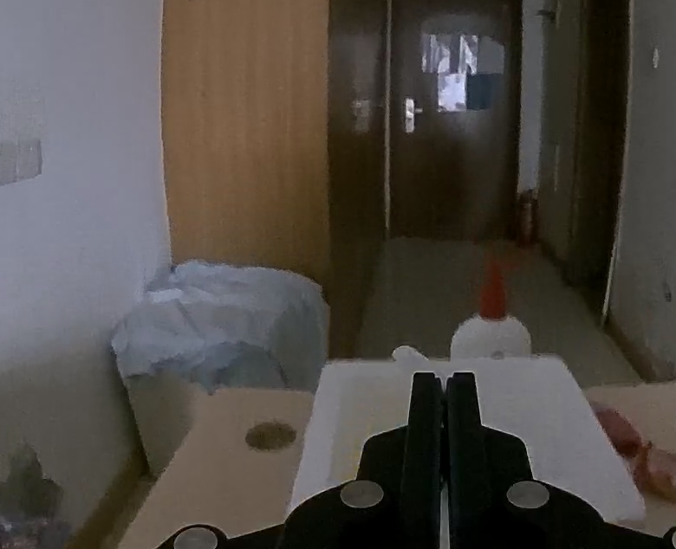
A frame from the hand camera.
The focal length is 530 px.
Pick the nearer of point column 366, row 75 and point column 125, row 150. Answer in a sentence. Of point column 125, row 150 and point column 366, row 75, the one nearer the lens is point column 125, row 150.
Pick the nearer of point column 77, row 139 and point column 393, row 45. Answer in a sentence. Of point column 393, row 45 and point column 77, row 139, the one nearer the lens is point column 77, row 139.
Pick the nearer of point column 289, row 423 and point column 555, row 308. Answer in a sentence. Of point column 555, row 308 and point column 289, row 423, the one nearer the lens is point column 289, row 423.
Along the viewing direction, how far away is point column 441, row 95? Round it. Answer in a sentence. Seen from the camera, point column 441, row 95 lies at a depth of 384 cm.
